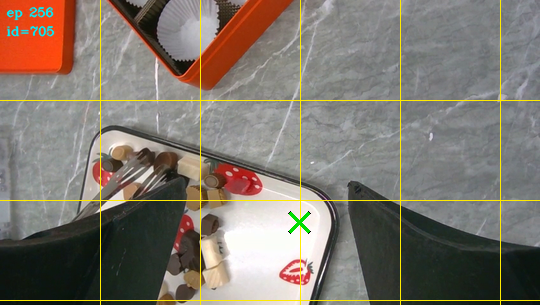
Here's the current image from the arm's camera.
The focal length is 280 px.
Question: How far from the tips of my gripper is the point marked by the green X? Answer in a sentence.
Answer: I estimate 191 millimetres.

